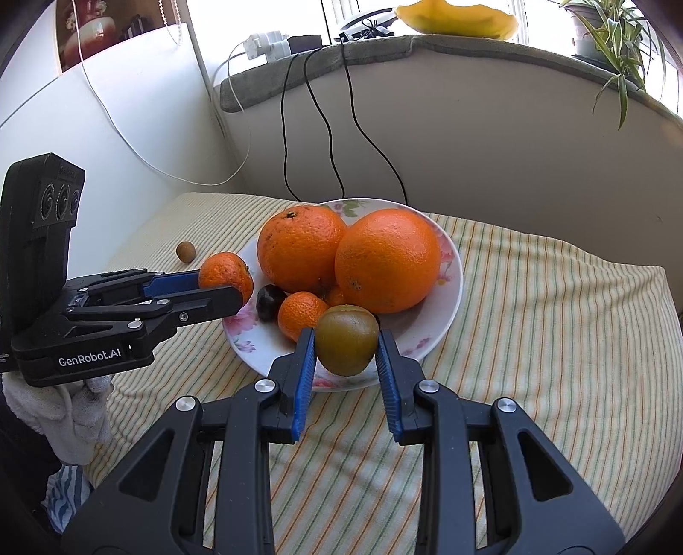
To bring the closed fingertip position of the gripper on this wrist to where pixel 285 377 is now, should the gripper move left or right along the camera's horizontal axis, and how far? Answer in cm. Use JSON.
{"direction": "left", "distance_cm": 2.1}

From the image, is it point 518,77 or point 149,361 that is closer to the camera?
point 149,361

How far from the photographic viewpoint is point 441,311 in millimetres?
150

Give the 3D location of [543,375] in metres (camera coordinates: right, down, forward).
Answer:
(0.133, 0.071, 0.127)

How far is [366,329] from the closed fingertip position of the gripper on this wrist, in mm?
23

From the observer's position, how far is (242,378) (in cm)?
17.2

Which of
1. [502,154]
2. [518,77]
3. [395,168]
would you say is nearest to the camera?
[518,77]

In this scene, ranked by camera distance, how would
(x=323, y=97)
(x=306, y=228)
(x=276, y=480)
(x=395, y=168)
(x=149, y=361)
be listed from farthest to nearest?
(x=395, y=168)
(x=323, y=97)
(x=306, y=228)
(x=276, y=480)
(x=149, y=361)

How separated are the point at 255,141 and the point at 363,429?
0.537 meters

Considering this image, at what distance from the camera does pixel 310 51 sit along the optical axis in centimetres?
31.1

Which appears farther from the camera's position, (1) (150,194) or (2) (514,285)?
(1) (150,194)

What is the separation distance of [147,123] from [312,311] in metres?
0.527

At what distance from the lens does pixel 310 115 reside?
0.383m

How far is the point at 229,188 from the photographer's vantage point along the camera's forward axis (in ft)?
1.943

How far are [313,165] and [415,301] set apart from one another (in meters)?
0.388

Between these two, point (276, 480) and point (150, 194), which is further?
point (150, 194)

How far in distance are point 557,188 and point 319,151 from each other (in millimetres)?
398

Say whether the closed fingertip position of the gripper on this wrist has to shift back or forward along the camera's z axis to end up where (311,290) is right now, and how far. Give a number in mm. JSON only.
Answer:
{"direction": "forward", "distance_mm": 52}

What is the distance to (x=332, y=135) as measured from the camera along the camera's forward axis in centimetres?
39.7

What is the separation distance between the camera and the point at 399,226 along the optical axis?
14.1cm

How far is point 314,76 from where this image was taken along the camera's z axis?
1.087 feet

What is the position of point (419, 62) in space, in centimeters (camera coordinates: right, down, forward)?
(10.3, -27.7, 26.2)

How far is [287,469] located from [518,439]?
128mm

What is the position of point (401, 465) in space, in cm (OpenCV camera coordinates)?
(3.3, 10.9, 11.4)

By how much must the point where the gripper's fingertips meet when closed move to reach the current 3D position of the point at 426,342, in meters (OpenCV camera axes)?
(0.045, 0.004, 0.007)

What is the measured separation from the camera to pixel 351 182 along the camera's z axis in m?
0.456

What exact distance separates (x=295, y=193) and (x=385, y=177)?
0.200m
